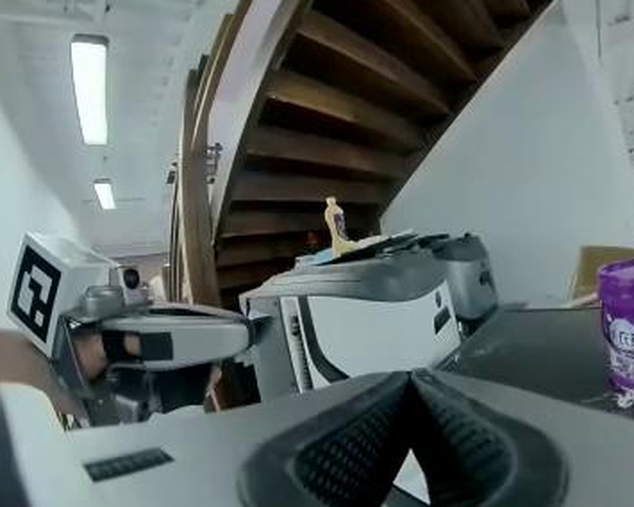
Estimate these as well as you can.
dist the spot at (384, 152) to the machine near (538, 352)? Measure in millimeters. Just about 1631 mm.
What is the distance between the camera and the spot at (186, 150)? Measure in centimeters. It's roughly 157.2 cm from the lens.
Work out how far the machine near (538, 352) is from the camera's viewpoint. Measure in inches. Depth: 15.4 in.
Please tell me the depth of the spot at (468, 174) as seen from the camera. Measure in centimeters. Approximately 150.6 cm.
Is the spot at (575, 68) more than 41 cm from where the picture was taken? Yes.
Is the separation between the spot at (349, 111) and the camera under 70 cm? No.
